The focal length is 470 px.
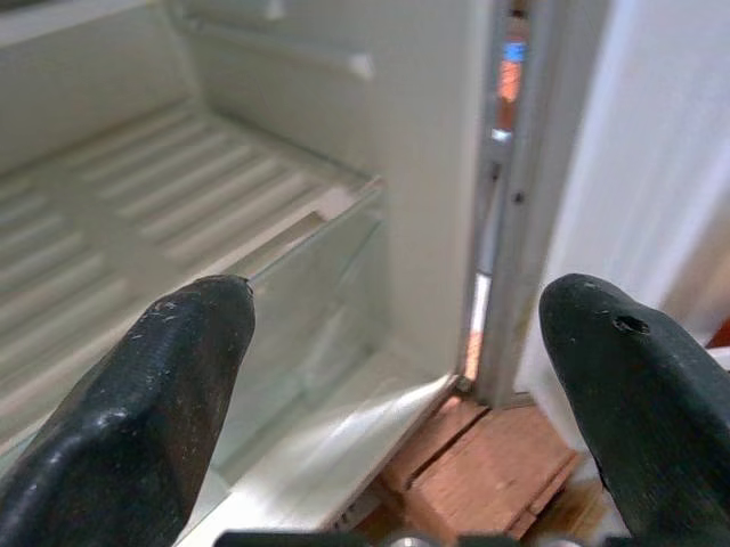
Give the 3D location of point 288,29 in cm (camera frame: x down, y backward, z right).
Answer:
(-18.7, -35.7, -6.6)

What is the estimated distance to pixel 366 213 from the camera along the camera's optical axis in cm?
40.1

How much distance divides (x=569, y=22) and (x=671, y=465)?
0.239m

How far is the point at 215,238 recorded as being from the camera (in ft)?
1.072

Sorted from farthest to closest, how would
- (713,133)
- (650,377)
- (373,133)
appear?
(373,133) > (713,133) > (650,377)

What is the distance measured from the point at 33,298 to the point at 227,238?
127 mm

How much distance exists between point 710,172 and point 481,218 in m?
0.155

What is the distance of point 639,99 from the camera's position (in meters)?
0.233

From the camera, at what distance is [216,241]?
32.5cm

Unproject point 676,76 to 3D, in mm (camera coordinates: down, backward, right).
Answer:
(-89, -213, 140)

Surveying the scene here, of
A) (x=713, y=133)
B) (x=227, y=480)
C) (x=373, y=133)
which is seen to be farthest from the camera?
(x=227, y=480)

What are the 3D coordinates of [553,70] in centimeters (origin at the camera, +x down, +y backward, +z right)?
(-11.1, -25.6, 10.0)

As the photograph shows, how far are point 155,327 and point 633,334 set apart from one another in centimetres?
7.4

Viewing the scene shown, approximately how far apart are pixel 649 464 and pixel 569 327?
1.10 inches

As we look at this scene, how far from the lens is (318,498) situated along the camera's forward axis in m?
0.440

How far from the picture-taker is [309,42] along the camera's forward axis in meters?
0.351

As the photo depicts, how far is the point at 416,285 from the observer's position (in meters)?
0.458

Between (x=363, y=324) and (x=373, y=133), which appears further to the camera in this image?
(x=363, y=324)

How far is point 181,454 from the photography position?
0.068m

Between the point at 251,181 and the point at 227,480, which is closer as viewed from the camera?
the point at 251,181

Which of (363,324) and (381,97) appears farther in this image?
(363,324)

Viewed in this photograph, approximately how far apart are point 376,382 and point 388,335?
0.056 meters

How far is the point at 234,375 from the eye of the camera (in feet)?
0.307
